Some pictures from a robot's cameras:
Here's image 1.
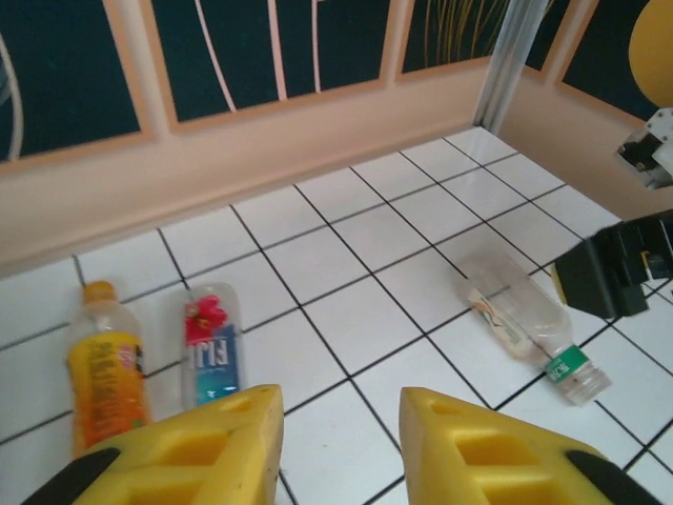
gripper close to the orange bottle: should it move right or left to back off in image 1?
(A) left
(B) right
B
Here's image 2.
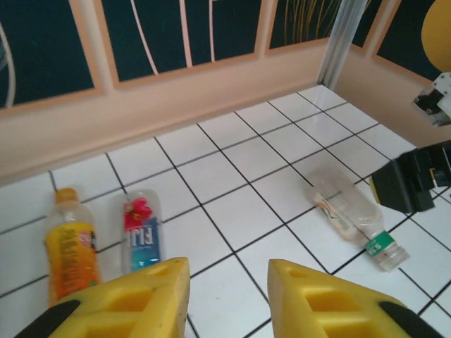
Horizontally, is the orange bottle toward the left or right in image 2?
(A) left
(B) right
A
